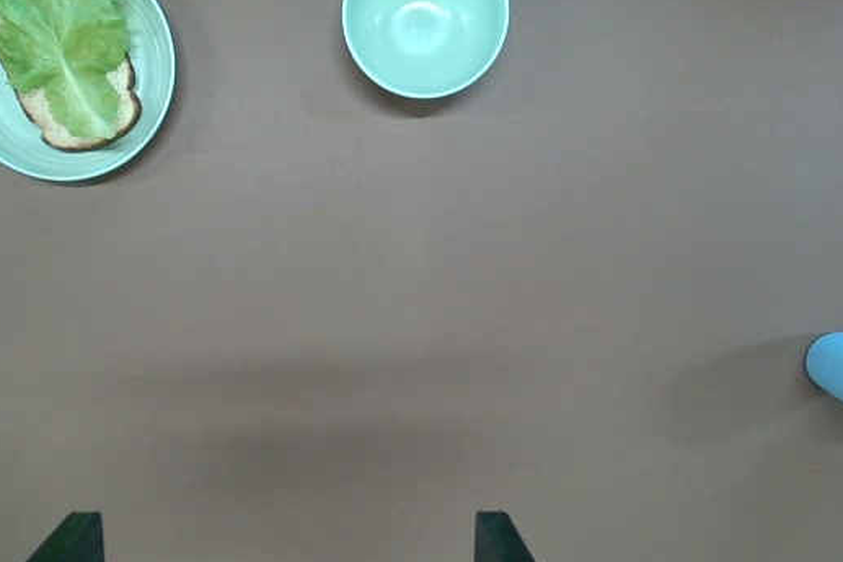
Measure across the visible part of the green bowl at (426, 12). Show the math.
Actual span ≈ 13.5 cm
Opposite edges: (343, 13), (507, 13)
Span in pixels = 507 - 343 = 164 px
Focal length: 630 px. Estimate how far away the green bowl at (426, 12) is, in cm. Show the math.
Distance = focal length · actual span / span in pixels = 630 · 13.5 / 164 = 51.9 cm
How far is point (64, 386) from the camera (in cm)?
59.8
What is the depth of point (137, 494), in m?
0.609
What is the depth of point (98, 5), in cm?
53.1
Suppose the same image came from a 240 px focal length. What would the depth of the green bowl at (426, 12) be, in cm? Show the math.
Distance = focal length · actual span / span in pixels = 240 · 13.5 / 164 = 19.8 cm
